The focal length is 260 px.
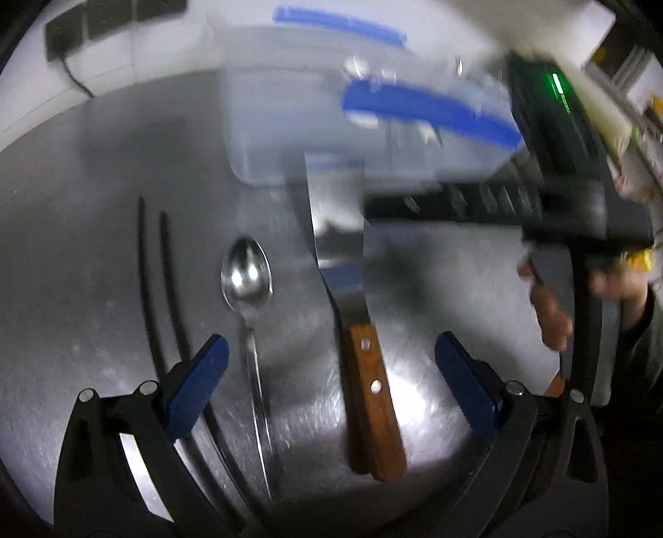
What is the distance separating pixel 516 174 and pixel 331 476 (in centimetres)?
64.8

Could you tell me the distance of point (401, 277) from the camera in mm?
252

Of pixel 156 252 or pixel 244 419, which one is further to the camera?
pixel 156 252

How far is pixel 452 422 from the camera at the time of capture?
19.9cm

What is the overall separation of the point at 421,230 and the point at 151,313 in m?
0.292

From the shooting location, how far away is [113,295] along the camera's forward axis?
168mm

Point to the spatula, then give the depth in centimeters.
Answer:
(344, 265), 23.7 centimeters

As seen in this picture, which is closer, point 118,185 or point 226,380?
point 226,380

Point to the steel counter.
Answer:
(83, 248)

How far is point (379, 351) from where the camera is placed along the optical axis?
0.189 meters

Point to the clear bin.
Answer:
(298, 137)

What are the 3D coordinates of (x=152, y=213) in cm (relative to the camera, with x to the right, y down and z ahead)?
(-17.9, -5.5, 21.0)

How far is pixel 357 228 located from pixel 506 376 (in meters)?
0.250

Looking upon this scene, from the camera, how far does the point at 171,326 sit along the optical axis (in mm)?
176

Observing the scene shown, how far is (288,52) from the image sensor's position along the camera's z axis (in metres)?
0.347

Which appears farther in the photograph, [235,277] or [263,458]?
[235,277]

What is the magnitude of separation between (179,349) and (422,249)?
25.9 centimetres

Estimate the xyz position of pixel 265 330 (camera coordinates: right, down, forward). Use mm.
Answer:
(-52, 50, 198)

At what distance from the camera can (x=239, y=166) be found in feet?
0.851

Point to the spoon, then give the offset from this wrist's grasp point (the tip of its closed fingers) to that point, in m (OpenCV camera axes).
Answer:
[248, 282], offset (-0.069, -0.023, 0.077)

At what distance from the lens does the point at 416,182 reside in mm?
327
